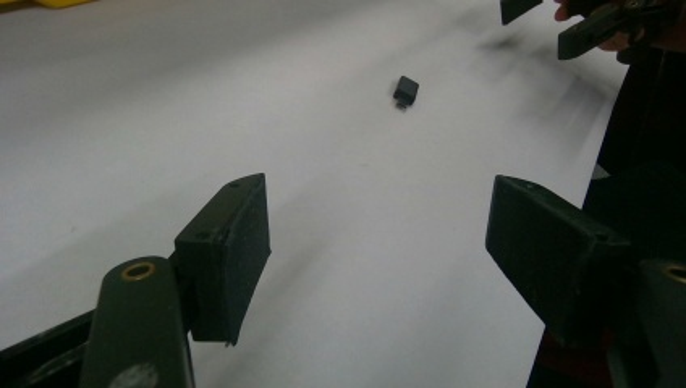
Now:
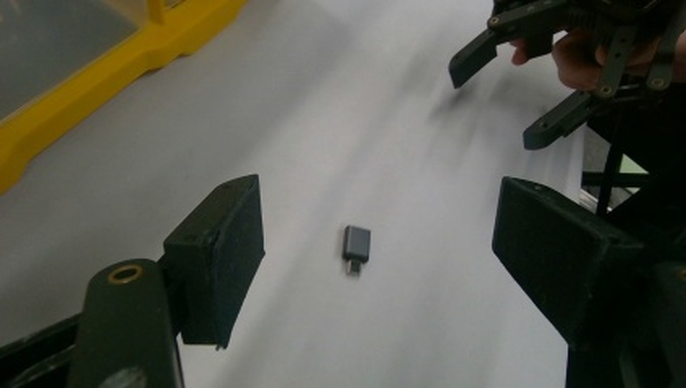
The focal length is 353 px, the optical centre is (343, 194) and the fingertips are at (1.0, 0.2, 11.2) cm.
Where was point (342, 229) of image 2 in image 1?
[396, 81]
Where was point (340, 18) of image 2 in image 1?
out of view
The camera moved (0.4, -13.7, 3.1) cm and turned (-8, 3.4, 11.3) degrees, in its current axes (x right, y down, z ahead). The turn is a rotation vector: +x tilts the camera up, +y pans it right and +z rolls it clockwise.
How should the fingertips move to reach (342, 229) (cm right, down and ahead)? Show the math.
In image 1: (396, 81)
Lens distortion: small
Corrected for the turn = (396, 81) rotated by (8, -3.4, -11.3) degrees = (348, 18)
Disparity in y = 18 - 229 = -211 px
Pixels from centre = 18 - 194 = -176 px
Depth = (focal length × move down - pixels from centre × move ahead) / disparity = (353 × (-13.7) - (-176) × 3.1) / (-211) = (-4836.1 - (-545.6)) / (-211) = -4290.5 / (-211) = 20.3 cm
Right of the camera = (x - centre x) × depth / focal length = (342 - 343) × 20.3 / 353 = -0.1 cm
Down from the camera = (y - centre y) × depth / focal length = (229 - 194) × 20.3 / 353 = 2.0 cm
From the fingertips = (right, down, depth) - fingertips = (-0.1, 2.0, 20.3) - (1.0, 0.2, 11.2) = (-1.1, 1.8, 9.1) cm
Would closing now pinch that exact spot? no
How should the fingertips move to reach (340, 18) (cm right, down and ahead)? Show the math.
In image 1: out of view, so can't triangulate
Estimated depth ≈ 29.0 cm
Right of the camera = (x - centre x) × depth / focal length = (340 - 343) × 29.0 / 353 = -0.2 cm
Down from the camera = (y - centre y) × depth / focal length = (18 - 194) × 29.0 / 353 = -14.5 cm
From the fingertips = (right, down, depth) - fingertips = (-0.2, -14.5, 29.0) - (1.0, 0.2, 11.2) = (-1.2, -14.7, 17.8) cm
Would closing now pinch that exact spot? no
